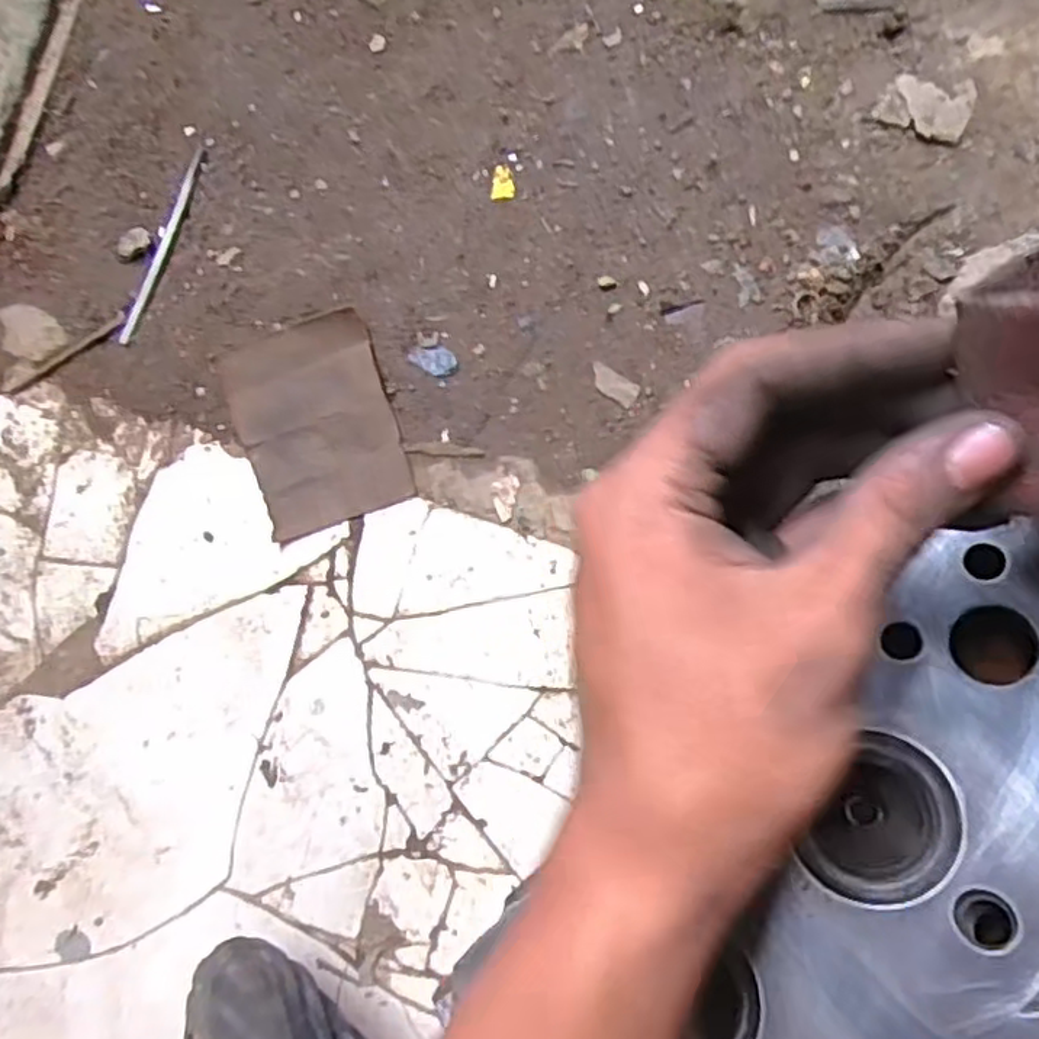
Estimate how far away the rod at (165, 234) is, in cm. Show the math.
Endpoints: (205, 148), (122, 346)
Physical size ≈ 10.9 cm
Size in pixels = sqrt((205 - 122)^2 + (346 - 148)^2) = 215 px
Focal length ≈ 850 px
Distance from the camera = focal length * physical size / size in pixels = 850 * 10.9 / 215 = 43.1 cm
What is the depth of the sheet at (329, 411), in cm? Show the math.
Endpoints: (284, 328), (352, 520)
Physical size ≈ 9.9 cm
Size in pixels = sqrt((352 - 284)^2 + (520 - 328)^2) = 204 px
Distance from the camera = focal length * physical size / size in pixels = 850 * 9.9 / 204 = 41.2 cm
